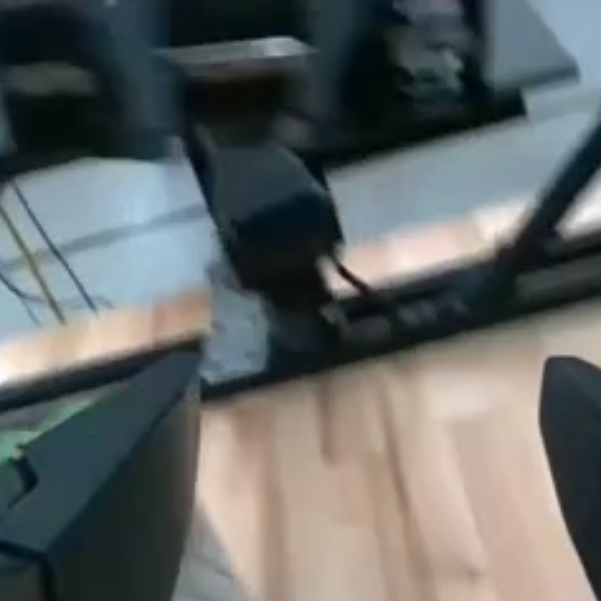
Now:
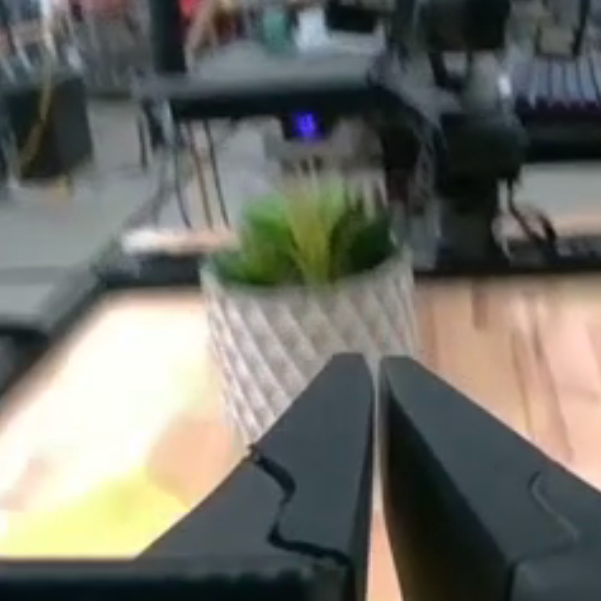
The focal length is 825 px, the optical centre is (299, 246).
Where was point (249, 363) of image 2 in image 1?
out of view
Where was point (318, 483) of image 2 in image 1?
on the gripper
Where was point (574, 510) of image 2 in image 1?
on the gripper
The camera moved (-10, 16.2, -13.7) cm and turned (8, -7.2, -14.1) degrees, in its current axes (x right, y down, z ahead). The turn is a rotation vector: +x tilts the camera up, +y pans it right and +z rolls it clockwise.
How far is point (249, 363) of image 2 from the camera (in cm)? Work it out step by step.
Match in image 1: out of view, so can't triangulate
Depth ~ 49.7 cm
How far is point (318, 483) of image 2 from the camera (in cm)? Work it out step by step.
Match in image 1: it moves with the camera, so can't triangulate
Depth ~ 6.9 cm
